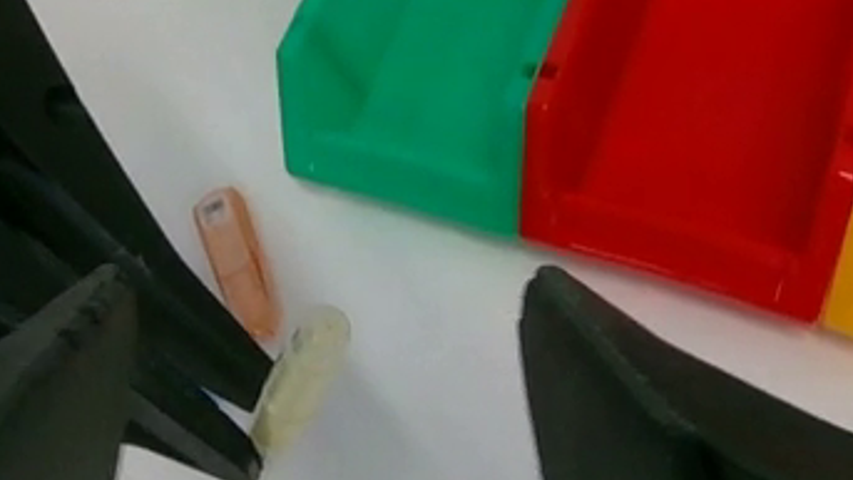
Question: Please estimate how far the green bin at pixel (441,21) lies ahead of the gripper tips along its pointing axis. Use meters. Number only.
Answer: 0.302

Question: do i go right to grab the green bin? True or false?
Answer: True.

